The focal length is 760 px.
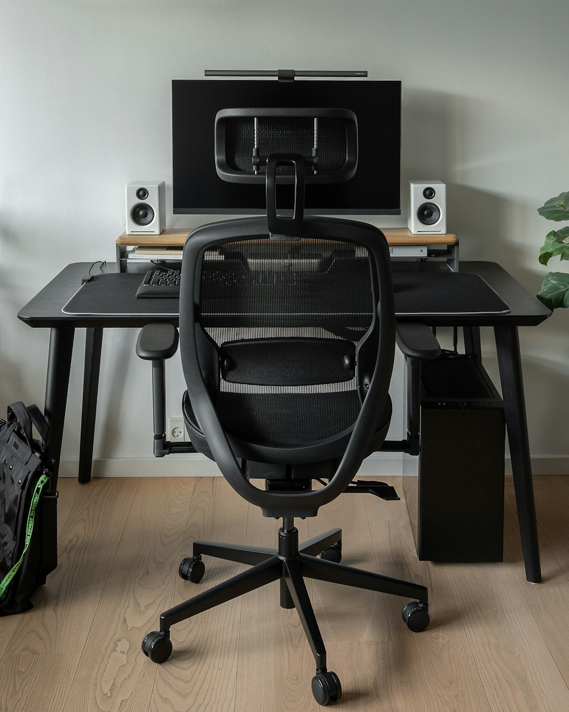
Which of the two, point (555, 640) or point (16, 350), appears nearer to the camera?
point (555, 640)

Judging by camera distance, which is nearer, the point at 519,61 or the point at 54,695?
the point at 54,695

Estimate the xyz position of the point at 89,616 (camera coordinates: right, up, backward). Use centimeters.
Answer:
(-51, -68, -199)

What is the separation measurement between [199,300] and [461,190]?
137 cm

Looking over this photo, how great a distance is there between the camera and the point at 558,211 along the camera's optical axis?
2273mm

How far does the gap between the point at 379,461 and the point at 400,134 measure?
1174 mm

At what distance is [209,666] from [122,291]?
1.04 m

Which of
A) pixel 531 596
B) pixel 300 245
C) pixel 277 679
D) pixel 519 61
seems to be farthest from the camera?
pixel 519 61

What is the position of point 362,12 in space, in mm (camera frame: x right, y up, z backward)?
(250, 1105, -2453)

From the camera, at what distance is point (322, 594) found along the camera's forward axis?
2.09m

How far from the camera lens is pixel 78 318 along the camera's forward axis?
1.96 meters

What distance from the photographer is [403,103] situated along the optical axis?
2523mm

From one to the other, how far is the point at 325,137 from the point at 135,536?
1.35 m

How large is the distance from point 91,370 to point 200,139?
880mm

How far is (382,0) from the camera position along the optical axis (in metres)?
2.44

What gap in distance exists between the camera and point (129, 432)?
9.30 feet

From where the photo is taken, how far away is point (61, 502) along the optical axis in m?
2.64

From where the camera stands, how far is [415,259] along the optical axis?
100 inches

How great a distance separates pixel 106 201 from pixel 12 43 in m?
0.58

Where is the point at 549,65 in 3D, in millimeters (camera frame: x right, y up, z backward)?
(867, 951, -2496)

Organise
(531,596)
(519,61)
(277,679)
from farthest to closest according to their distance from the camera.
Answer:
1. (519,61)
2. (531,596)
3. (277,679)

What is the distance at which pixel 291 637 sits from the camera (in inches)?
75.0
